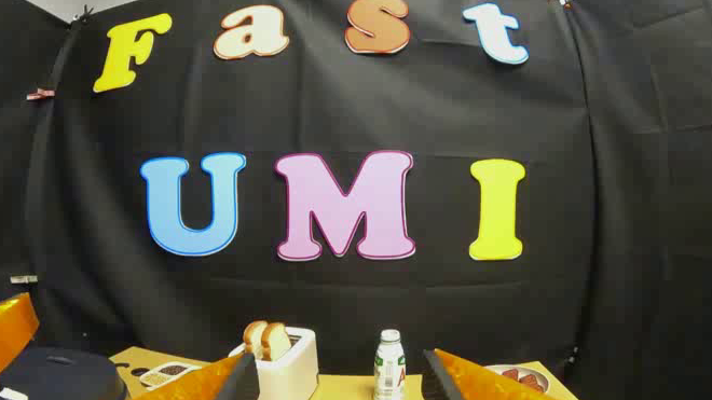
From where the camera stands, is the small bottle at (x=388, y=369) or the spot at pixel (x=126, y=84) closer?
The small bottle at (x=388, y=369).
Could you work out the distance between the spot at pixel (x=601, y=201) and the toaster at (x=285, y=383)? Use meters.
1.032 meters.
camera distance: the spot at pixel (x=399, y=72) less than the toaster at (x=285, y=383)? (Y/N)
N.
